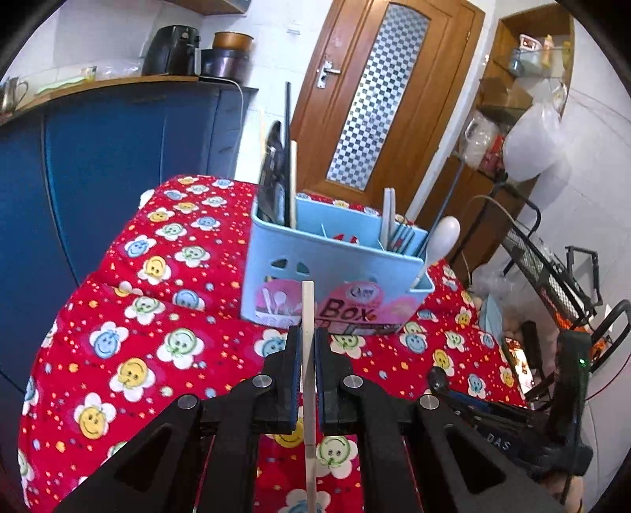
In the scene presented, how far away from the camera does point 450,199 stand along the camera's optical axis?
0.996 m

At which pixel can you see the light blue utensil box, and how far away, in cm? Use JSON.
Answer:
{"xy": [335, 268], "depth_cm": 19.0}

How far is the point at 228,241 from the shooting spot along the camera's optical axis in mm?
308

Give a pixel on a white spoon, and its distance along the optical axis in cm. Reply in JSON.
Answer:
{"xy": [444, 237], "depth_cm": 23.3}

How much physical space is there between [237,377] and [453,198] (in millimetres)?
1166

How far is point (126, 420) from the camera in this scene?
0.382 ft

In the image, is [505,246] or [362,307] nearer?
[362,307]

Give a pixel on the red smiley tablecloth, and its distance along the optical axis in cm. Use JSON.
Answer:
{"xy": [130, 316], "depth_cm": 18.2}

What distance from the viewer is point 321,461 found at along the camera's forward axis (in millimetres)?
143

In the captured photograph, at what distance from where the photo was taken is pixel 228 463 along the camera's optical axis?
0.044 m

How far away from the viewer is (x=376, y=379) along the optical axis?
8.43 inches

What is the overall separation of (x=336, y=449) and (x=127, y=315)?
0.218 metres

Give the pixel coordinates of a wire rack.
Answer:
(552, 268)

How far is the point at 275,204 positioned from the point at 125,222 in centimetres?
73.4

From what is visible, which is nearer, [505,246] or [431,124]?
[505,246]

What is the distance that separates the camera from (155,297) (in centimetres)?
22.5

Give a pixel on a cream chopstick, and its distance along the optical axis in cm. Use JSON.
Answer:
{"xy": [308, 312], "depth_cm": 12.7}

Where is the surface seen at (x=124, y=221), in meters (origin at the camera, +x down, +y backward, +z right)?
(-0.163, -0.628, -0.620)

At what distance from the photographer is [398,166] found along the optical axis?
131.7 centimetres

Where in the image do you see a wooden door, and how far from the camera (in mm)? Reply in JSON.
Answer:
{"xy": [375, 99], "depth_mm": 1093}

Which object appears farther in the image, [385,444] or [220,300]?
[220,300]

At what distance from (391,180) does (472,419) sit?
4.813 ft

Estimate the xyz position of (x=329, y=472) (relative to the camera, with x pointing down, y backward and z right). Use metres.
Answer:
(0.151, -0.136, 0.014)
